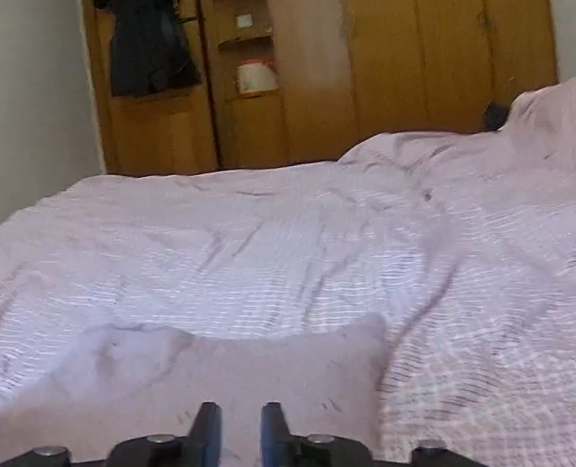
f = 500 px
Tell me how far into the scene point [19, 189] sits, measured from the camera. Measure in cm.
~278.9 centimeters
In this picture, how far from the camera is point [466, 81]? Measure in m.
~3.082 meters
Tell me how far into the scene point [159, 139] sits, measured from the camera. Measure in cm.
~375.7 centimeters
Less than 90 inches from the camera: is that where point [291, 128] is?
No
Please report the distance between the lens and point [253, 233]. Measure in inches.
~41.1 inches
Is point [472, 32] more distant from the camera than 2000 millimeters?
Yes
